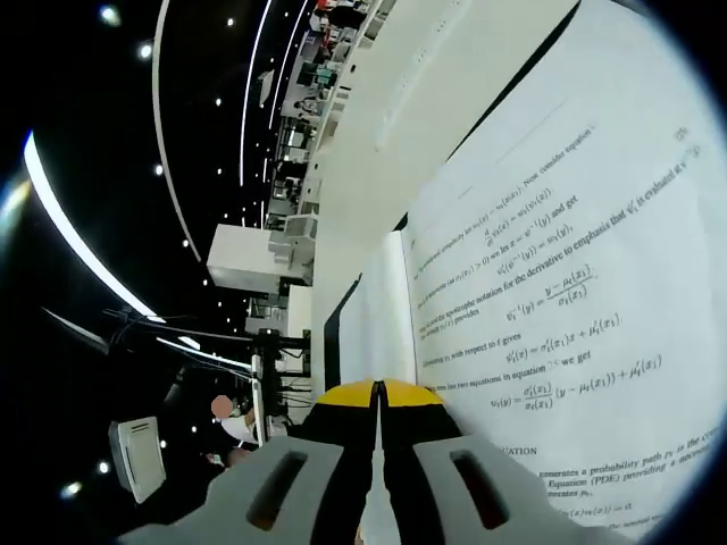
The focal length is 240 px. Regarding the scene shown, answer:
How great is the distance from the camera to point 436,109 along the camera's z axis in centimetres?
13.6

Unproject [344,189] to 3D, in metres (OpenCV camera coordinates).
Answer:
(-0.050, -0.156, 0.400)

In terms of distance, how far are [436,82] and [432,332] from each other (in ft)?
0.598

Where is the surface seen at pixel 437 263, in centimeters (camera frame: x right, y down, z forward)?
(2.9, -0.6, 10.4)

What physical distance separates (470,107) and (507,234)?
8.7cm

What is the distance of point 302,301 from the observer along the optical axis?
1.941m

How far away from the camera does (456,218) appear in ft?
0.321

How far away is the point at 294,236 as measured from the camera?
3211 mm

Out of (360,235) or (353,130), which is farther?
(353,130)

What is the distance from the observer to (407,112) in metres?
0.184

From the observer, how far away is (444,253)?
10.1 cm

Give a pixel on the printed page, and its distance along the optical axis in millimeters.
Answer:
[545, 261], 55 millimeters

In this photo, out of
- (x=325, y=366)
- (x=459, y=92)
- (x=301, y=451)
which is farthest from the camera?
(x=325, y=366)

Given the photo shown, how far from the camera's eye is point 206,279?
3921 millimetres

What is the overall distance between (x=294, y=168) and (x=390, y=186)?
4479mm

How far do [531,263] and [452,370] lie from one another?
0.051 metres

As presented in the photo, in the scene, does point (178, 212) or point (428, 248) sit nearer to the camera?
point (428, 248)

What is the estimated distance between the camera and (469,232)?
8.8cm
